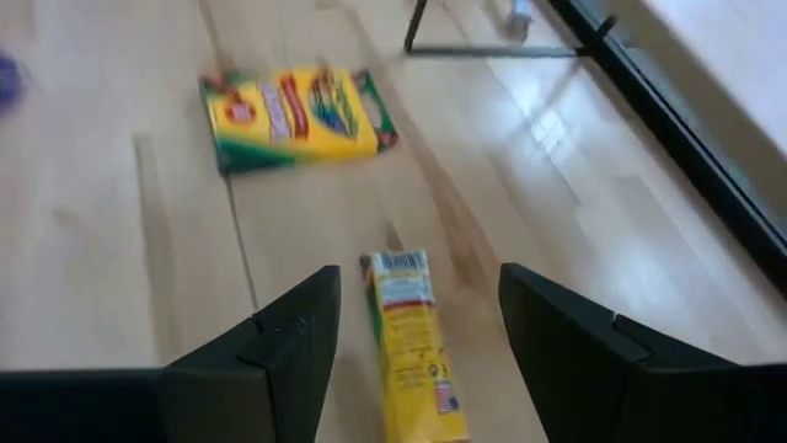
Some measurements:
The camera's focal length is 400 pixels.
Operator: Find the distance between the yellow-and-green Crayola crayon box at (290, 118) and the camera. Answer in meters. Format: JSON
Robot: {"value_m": 0.249}
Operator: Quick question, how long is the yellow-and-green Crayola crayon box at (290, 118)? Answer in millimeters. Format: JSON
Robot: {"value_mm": 113}
